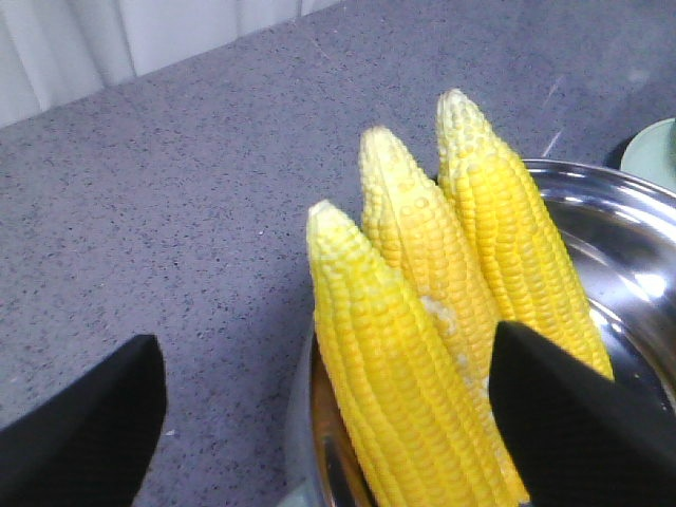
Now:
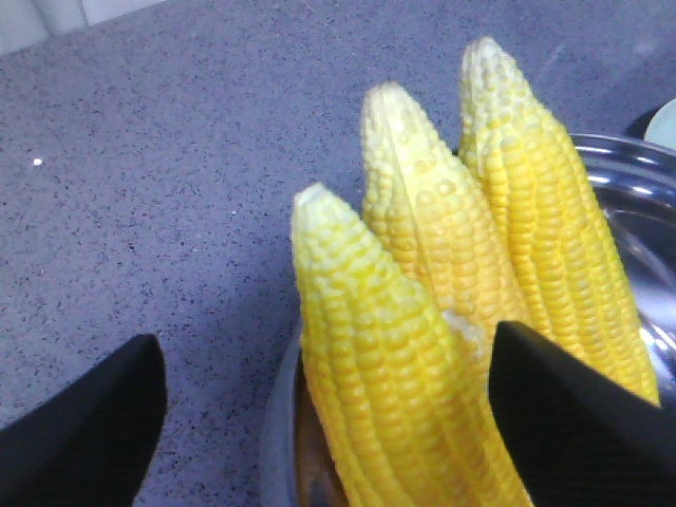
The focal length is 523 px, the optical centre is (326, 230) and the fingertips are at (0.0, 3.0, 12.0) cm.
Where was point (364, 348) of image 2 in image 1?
[357, 314]
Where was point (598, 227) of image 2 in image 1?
[547, 233]
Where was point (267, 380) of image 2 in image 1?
[290, 375]
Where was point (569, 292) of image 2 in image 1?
[526, 284]
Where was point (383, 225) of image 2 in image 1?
[376, 232]
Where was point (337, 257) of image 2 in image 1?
[338, 250]
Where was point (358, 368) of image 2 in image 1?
[354, 329]
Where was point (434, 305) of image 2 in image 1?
[413, 290]
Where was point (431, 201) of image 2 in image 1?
[410, 213]
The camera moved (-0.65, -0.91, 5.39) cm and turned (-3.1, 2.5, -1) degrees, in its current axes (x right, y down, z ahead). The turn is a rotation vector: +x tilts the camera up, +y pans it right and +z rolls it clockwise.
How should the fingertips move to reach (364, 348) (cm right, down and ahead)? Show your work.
Match in image 1: (357, 314)
Lens distortion: small
With the camera's turn undone = (357, 314) rotated by (3.1, -2.5, 1) degrees = (333, 285)
Shift in y = 285 − 348 = -63 px
Pixels from centre = 285 − 230 = 55 px
Depth = (focal length × move down − pixels from centre × move ahead) ÷ shift = (523 × (-0.91) − 55 × 5.39) ÷ (-63) = (-475.93 − 296.45) ÷ (-63) = -772.38 ÷ (-63) = 12.3 cm
Right of the camera = (x − centre x) × depth ÷ focal length = (364 − 326) × 12.3 ÷ 523 = 0.9 cm
Down from the camera = (y − centre y) × depth ÷ focal length = (348 − 230) × 12.3 ÷ 523 = 2.8 cm
From the fingertips = (right, down, depth) − fingertips = (0.9, 2.8, 12.3) − (0.0, 3.0, 12.0) = (0.9, -0.2, 0.3) cm
Is that point where the fingertips would close? yes
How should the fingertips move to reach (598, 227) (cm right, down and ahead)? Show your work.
Match in image 1: (547, 233)
Lens distortion: small
With the camera's turn undone = (547, 233) rotated by (3.1, -2.5, 1) degrees = (521, 208)
Shift in x = 521 − 598 = -77 px
Pixels from centre = 521 − 326 = 195 px
Depth = (focal length × move right − pixels from centre × move ahead) ÷ shift = (523 × (-0.65) − 195 × 5.39) ÷ (-77) = (-339.95 − 1051.05) ÷ (-77) = -1391 ÷ (-77) = 18.1 cm
Right of the camera = (x − centre x) × depth ÷ focal length = (598 − 326) × 18.1 ÷ 523 = 9.4 cm
Down from the camera = (y − centre y) × depth ÷ focal length = (227 − 230) × 18.1 ÷ 523 = -0.1 cm
From the fingertips = (right, down, depth) − fingertips = (9.4, -0.1, 18.1) − (0.0, 3.0, 12.0) = (9.4, -3.1, 6.1) cm
Is that point where the fingertips would close? no
